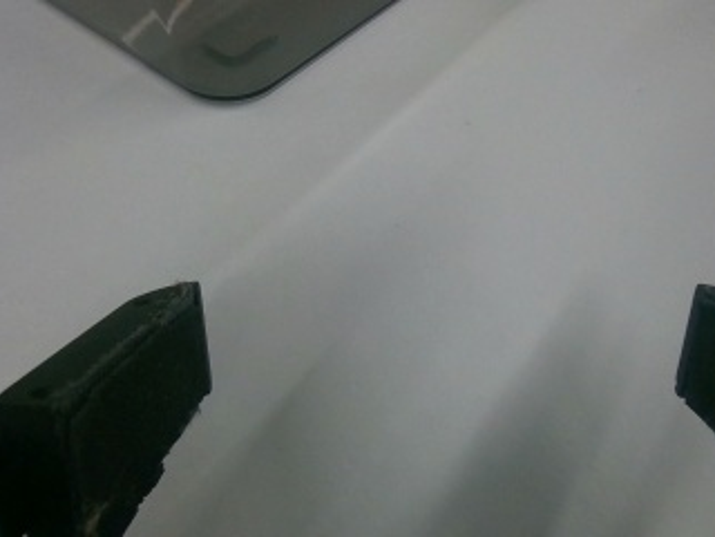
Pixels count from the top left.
Prompt: What is the distance between the camera and the bin at (229, 57) (cm)?
Response: 18.3 centimetres.

Prompt: What is the distance between the camera and the surface at (88, 25) (cm)?
Response: 19.4 centimetres.

Prompt: What is the distance between the camera and the surface at (635, 450) (cm)?
Response: 11.3 centimetres.

Prompt: What is the distance between the camera and the surface at (678, 401) (cm)?
Response: 11.9 centimetres.

Prompt: What is the distance between the camera and the surface at (153, 303) (cm)?
Response: 8.0 centimetres.

